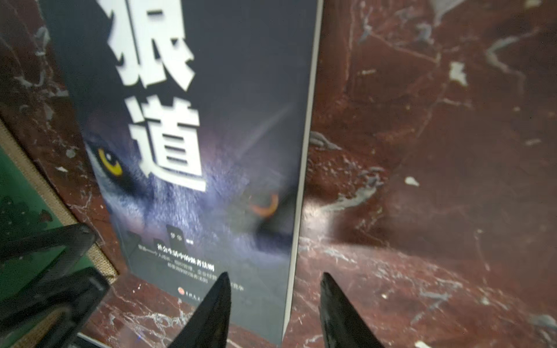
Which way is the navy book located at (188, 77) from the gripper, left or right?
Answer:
left
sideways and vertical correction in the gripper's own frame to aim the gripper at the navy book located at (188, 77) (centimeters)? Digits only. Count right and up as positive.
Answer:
(-3.8, 8.4)
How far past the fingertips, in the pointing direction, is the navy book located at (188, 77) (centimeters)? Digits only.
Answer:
3.0
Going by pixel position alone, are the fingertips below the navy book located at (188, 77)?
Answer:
yes
